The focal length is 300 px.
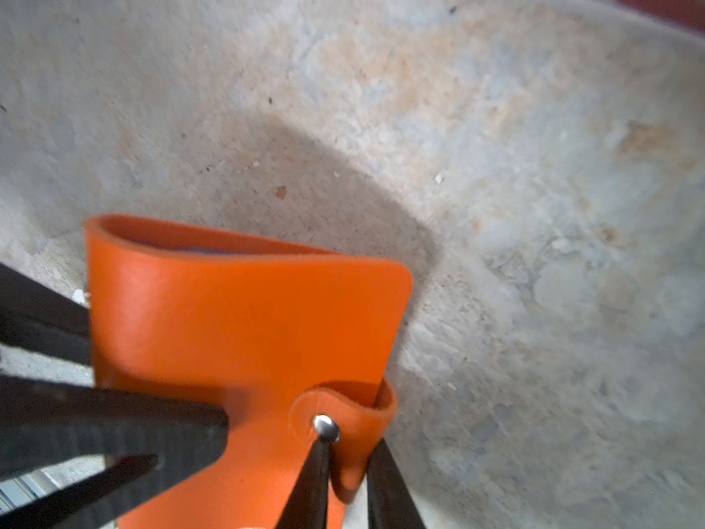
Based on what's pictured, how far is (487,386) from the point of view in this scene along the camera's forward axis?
0.269 ft

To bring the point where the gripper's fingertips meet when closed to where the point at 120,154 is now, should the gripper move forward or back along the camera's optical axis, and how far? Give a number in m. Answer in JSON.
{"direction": "forward", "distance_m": 0.022}

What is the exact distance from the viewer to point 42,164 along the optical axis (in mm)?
128

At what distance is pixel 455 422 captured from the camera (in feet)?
0.282

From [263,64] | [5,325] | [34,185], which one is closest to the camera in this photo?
[5,325]

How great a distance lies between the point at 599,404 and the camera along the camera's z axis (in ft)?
0.243

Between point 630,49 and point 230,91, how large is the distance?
10.0 centimetres

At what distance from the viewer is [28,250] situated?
0.460 ft

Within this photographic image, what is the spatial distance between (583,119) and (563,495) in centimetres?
9.0

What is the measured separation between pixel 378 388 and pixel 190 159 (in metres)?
0.094

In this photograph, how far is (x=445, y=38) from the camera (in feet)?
0.247

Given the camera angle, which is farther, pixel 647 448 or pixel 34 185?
pixel 34 185

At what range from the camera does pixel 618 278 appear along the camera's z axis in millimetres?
70

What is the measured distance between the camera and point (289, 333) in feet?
0.226

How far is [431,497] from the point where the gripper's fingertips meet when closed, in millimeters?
32

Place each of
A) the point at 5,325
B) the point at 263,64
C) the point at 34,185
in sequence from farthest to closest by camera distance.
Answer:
the point at 34,185
the point at 263,64
the point at 5,325

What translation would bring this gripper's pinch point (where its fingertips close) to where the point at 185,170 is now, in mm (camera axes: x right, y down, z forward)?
(-55, -87, 14)

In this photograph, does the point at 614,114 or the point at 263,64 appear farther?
the point at 263,64

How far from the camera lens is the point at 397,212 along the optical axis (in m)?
0.084

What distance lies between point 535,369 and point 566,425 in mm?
16

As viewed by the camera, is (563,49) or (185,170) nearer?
(563,49)

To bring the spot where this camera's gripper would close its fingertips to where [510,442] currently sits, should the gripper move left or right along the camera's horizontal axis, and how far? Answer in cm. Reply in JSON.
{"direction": "right", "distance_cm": 4.8}

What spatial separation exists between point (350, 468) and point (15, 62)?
196 millimetres

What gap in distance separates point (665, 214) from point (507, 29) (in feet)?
0.167

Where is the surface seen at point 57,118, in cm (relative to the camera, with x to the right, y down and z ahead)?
(-12.0, -5.6, 12.1)

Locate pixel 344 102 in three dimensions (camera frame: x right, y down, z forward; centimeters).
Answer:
(-0.3, -4.1, 8.4)

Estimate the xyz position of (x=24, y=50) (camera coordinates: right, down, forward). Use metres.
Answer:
(-0.132, -0.081, 0.121)
